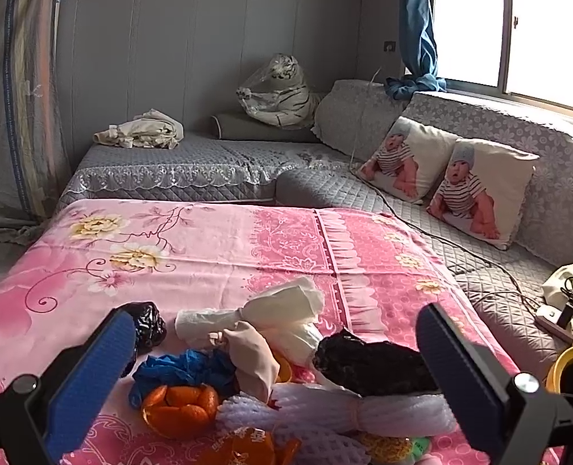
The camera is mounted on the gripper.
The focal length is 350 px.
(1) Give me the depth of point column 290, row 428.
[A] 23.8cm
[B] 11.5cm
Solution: [A] 23.8cm
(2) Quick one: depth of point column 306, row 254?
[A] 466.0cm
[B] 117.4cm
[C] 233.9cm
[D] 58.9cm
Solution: [D] 58.9cm
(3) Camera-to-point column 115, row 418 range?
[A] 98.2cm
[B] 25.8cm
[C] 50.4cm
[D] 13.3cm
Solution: [B] 25.8cm
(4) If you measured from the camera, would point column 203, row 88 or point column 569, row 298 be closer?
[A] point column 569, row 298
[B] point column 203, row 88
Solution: [A] point column 569, row 298
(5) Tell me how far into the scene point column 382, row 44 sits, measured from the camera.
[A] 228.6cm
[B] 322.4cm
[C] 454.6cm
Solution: [A] 228.6cm
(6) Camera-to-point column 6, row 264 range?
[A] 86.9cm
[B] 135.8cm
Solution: [B] 135.8cm
